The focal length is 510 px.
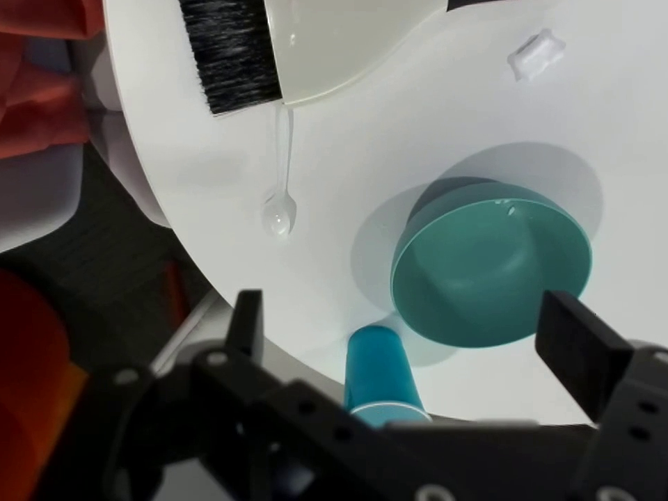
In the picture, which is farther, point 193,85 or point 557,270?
point 557,270

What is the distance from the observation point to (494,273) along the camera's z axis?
20.70 inches

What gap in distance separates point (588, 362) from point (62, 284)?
1524 millimetres

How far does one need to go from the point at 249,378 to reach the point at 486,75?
0.38 m

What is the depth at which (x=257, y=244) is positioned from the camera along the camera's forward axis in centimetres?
50.9

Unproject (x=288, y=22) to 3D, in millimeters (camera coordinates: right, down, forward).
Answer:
(-34, -167, 373)

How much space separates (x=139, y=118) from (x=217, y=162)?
0.07m

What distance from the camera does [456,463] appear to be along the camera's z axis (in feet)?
0.29

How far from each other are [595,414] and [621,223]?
0.43 meters

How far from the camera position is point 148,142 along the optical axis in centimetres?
43.6

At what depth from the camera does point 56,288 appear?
4.634 ft

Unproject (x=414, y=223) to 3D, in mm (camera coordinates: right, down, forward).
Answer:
(69, -24, 447)

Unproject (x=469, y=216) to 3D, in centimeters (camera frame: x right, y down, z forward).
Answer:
(12.6, -3.2, 48.9)

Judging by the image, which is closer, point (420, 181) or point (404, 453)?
point (404, 453)

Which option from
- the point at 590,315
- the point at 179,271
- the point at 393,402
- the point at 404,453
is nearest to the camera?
the point at 404,453

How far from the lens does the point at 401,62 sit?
40.7 cm

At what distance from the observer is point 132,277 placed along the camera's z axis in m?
1.40

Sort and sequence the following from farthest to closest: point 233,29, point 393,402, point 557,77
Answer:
1. point 393,402
2. point 557,77
3. point 233,29

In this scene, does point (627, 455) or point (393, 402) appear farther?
point (393, 402)

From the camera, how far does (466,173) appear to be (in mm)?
468

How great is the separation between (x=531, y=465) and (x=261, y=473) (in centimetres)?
4.8

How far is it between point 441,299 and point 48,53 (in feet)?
1.74

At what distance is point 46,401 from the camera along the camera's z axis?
122.8 centimetres
